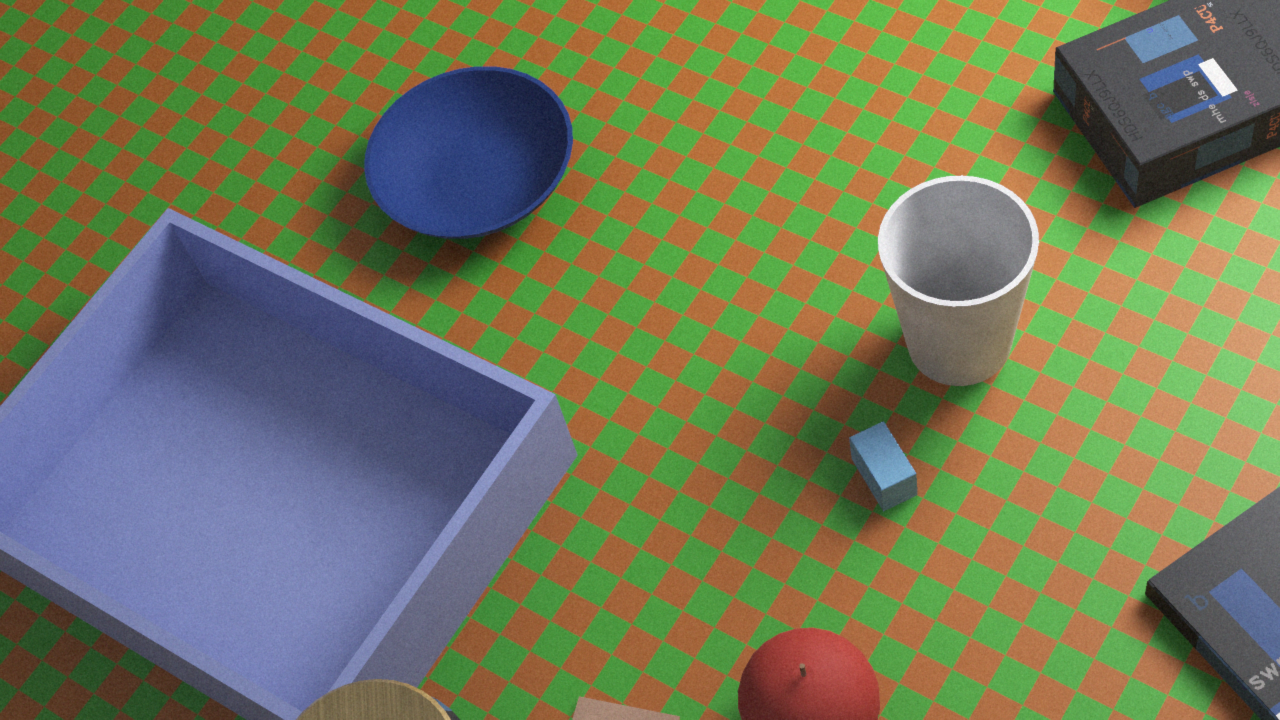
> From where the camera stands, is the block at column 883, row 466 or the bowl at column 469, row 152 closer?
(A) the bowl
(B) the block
B
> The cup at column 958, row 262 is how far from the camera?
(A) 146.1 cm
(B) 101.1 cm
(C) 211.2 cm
B
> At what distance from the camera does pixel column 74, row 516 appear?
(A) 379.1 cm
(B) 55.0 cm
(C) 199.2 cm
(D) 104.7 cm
D
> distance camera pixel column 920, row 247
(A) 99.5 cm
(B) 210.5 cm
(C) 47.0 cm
A
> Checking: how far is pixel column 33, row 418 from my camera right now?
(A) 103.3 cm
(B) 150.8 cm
A
